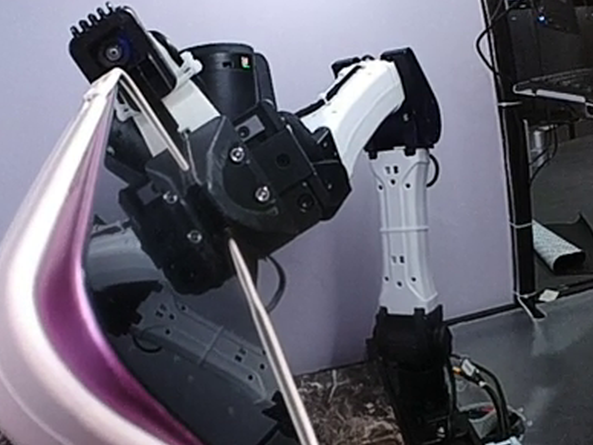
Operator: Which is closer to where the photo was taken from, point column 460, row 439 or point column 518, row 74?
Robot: point column 460, row 439
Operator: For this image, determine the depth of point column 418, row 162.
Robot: 57.6 centimeters
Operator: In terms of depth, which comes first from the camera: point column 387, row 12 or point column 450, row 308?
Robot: point column 387, row 12
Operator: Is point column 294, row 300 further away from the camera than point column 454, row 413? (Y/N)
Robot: Y
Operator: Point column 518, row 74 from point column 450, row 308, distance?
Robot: 41.3 centimeters
